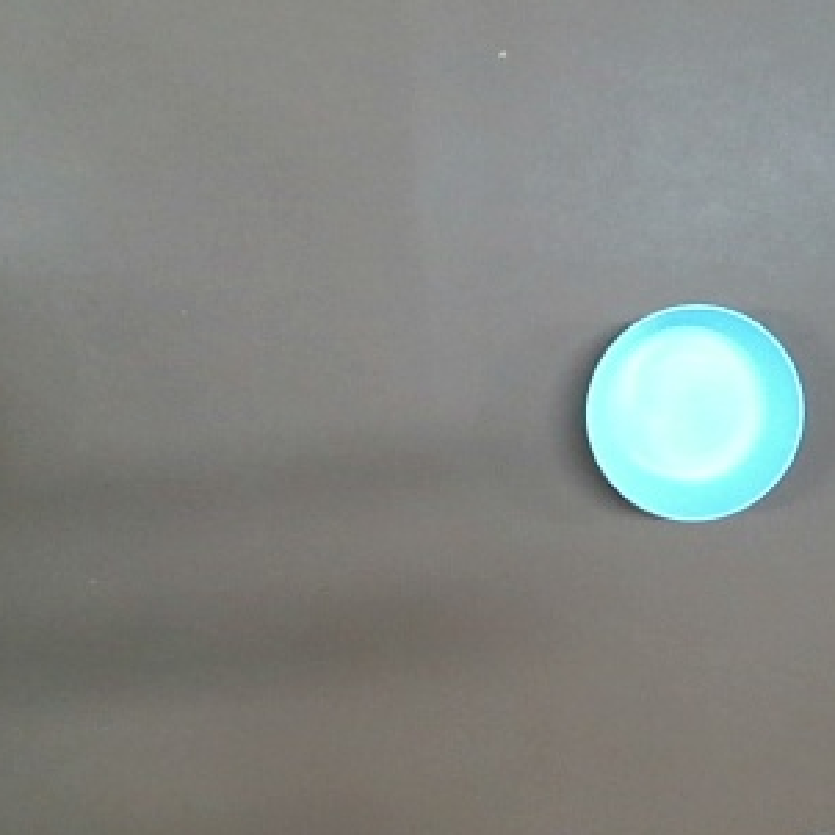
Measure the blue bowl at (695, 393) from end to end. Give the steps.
Actual span ~ 12.5 cm
Endpoints: (695, 305), (695, 521)
Apparent span = 521 - 305 = 216 px
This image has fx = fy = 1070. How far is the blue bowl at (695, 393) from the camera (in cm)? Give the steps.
Depth = focal length * actual span / apparent span = 1070 * 12.5 / 216 = 61.9 cm
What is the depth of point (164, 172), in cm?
61.8
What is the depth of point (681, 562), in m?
0.65
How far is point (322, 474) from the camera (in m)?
0.65
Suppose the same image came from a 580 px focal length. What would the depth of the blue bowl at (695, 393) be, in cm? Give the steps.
Depth = focal length * actual span / apparent span = 580 * 12.5 / 216 = 33.6 cm
